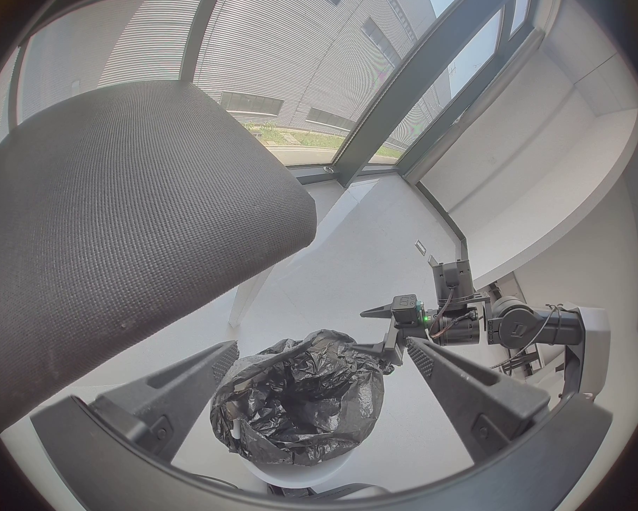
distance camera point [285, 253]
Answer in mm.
Roughly 132 mm from the viewpoint.
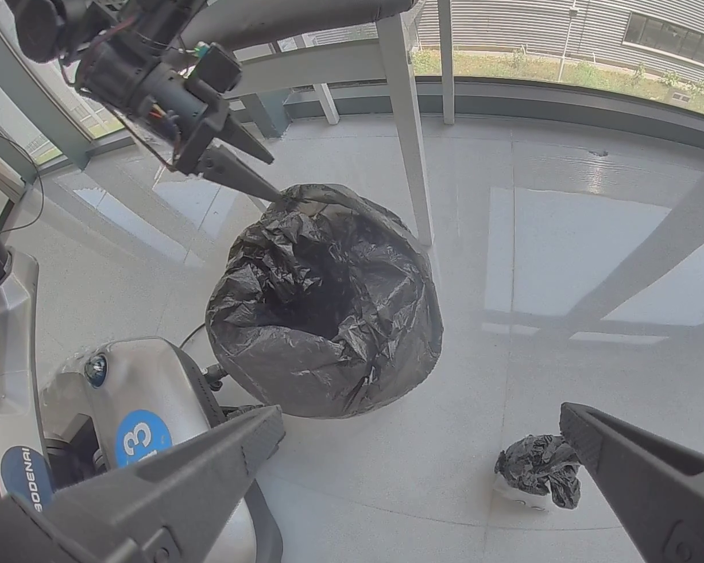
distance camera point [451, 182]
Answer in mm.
Roughly 614 mm from the viewpoint.
